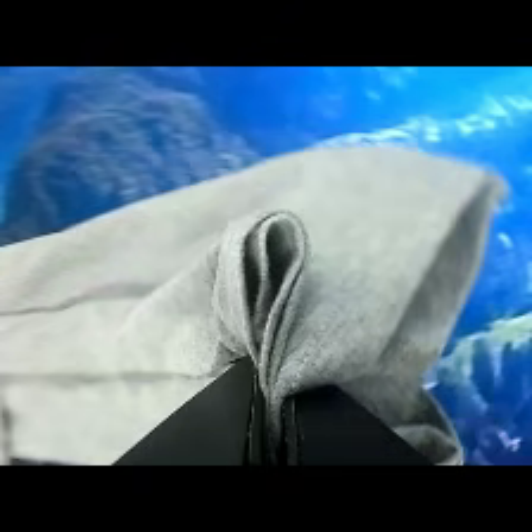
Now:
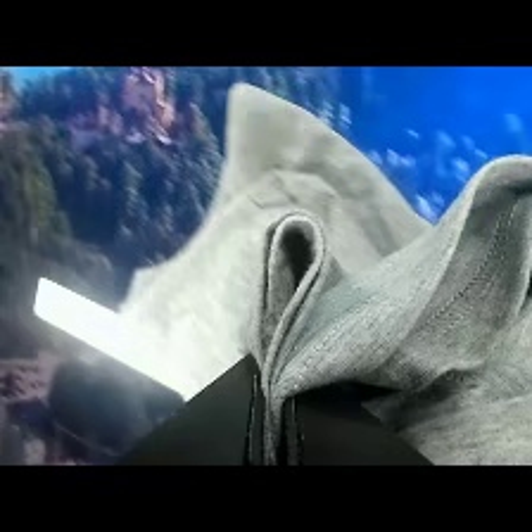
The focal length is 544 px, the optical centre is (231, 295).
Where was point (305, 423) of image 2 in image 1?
on the gripper
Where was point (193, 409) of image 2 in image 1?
on the gripper
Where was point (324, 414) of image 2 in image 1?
on the gripper
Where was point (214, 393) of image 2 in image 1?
on the gripper
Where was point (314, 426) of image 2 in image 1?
on the gripper
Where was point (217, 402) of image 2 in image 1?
on the gripper
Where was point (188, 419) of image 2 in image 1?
on the gripper
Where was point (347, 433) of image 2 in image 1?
on the gripper
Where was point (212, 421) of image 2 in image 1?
on the gripper
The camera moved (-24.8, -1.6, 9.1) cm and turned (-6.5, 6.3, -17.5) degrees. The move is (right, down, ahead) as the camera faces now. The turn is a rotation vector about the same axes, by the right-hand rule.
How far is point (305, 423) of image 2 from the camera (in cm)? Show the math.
In image 1: it moves with the camera, so can't triangulate
Depth ≈ 12.0 cm
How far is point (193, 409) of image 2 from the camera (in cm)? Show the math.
In image 1: it moves with the camera, so can't triangulate
Depth ≈ 12.8 cm
